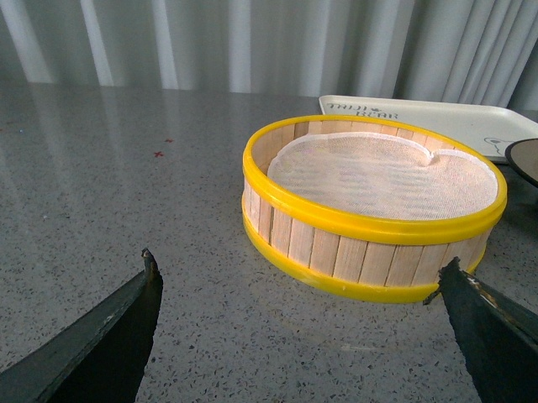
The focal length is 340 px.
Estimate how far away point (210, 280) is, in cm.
24.4
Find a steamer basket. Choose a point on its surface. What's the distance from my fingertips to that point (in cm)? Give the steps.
Where the fingertips would meet: pixel (298, 277), depth ≈ 10.2 cm
Steamer basket: pixel (350, 255), depth ≈ 21.8 cm
Forward = object depth - fingertip depth = 21.8 - 10.2 = 11.6 cm
Right of the fingertips ≈ 4.4 cm
Down from the fingertips ≈ 1.1 cm
Distance = √(forward² + right² + down²) = √(11.6² + 4.4² + 1.1²) = 12.5 cm
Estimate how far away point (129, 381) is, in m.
0.081
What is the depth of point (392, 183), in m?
0.327
